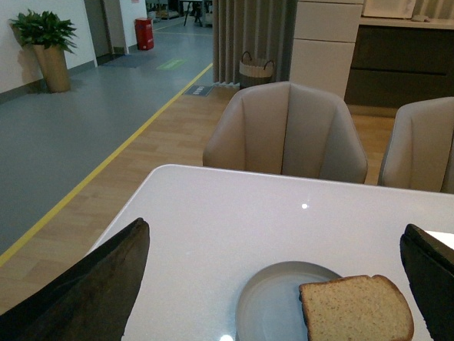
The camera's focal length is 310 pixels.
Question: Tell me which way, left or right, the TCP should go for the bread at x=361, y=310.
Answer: right

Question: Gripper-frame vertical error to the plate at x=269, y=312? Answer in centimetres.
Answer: 34.2 centimetres down

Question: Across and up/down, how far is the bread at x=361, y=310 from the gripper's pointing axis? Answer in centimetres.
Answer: 15.8 centimetres right, 32.8 centimetres down

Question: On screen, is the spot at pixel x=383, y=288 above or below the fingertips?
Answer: below

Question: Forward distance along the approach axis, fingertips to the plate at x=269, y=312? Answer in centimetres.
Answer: around 20.7 centimetres

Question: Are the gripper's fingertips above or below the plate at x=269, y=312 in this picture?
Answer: above

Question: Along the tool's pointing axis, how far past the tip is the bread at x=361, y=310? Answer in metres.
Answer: around 0.198 metres

